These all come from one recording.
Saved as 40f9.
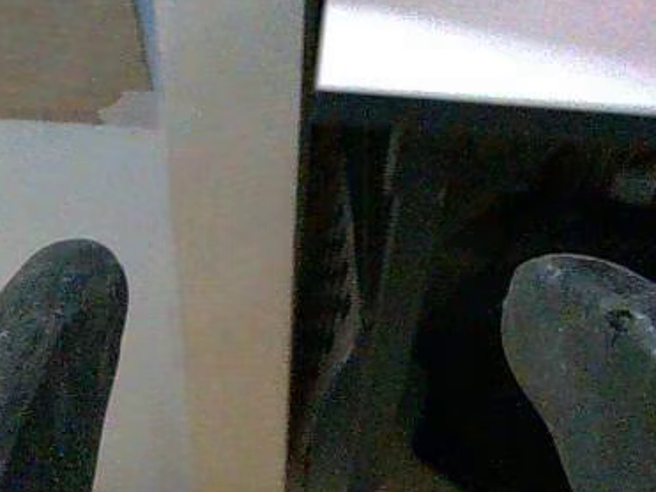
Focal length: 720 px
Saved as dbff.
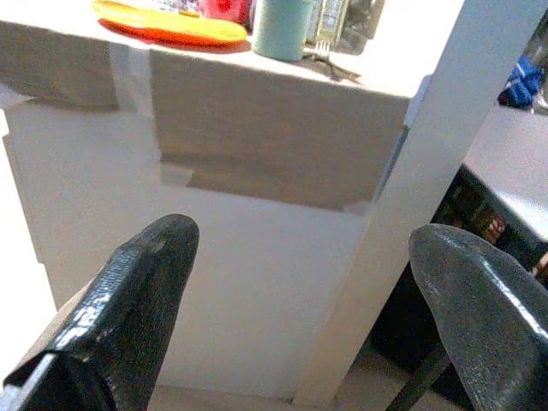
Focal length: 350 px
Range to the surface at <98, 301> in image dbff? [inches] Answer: 2.4
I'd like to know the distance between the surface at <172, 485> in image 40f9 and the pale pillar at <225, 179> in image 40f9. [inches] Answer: 16.6
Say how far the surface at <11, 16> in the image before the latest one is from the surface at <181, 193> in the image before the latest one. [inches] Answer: 6.1
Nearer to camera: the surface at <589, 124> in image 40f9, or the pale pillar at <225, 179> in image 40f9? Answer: surface at <589, 124> in image 40f9
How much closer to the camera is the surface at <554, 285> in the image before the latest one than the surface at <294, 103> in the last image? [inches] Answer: 11.9
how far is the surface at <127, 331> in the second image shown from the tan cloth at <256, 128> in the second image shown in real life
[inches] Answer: 14.6
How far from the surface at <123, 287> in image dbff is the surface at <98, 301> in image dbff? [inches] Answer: 0.2
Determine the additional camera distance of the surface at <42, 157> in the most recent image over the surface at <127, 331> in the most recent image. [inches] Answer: 15.5
